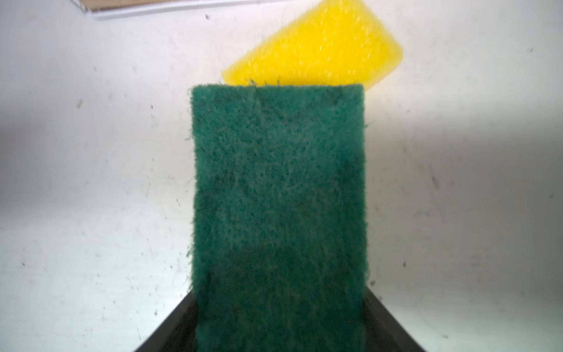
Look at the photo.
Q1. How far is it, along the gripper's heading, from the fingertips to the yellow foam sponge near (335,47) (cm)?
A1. 10.2 cm ahead.

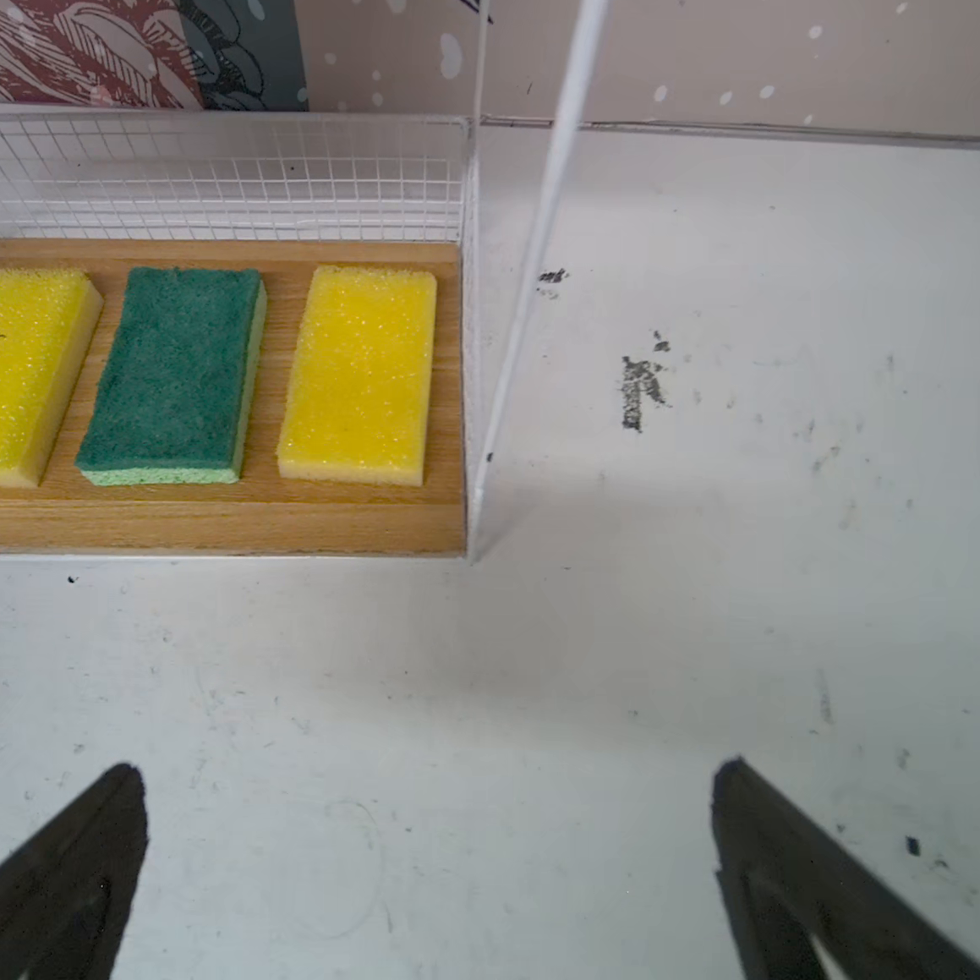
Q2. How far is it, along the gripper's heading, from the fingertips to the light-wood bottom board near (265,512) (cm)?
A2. 17.0 cm ahead.

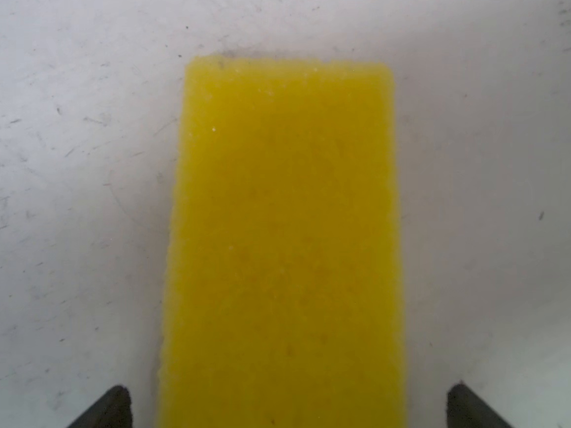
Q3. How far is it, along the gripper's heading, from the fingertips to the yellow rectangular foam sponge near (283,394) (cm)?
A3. 1.0 cm ahead.

